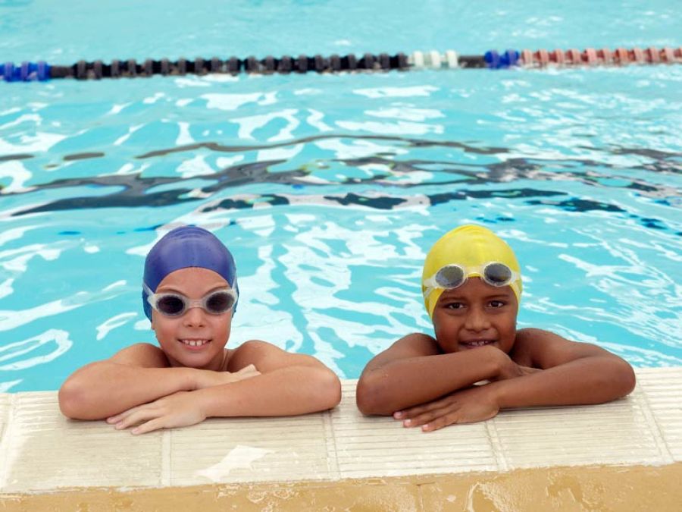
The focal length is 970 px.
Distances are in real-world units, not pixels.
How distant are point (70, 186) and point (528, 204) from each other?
3352mm

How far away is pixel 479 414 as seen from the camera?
3125 millimetres

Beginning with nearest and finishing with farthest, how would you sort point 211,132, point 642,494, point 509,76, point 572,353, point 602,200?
1. point 642,494
2. point 572,353
3. point 602,200
4. point 211,132
5. point 509,76

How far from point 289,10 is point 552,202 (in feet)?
20.8

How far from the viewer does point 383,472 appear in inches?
113

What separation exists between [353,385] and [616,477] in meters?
1.03

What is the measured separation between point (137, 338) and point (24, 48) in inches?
260

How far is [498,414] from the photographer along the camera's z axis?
3.19 meters

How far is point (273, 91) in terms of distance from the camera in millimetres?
9453

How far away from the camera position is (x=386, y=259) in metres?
6.15

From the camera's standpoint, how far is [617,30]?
11.4 m

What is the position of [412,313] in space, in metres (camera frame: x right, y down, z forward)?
(0.41, 0.33, 5.57)

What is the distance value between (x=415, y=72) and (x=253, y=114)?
207 centimetres

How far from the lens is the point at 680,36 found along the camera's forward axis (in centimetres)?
1109

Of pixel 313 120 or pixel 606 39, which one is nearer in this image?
pixel 313 120

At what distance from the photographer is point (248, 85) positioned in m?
9.64

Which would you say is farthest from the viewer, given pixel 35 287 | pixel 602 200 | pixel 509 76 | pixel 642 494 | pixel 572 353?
pixel 509 76

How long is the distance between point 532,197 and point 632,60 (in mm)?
3963

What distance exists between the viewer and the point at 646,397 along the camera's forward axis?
331cm

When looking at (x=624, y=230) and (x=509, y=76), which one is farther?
(x=509, y=76)

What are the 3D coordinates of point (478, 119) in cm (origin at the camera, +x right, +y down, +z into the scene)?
(123, -122, 864)

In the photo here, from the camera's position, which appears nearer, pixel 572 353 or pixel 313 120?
pixel 572 353

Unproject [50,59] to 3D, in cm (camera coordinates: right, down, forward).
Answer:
(-312, -211, 1037)
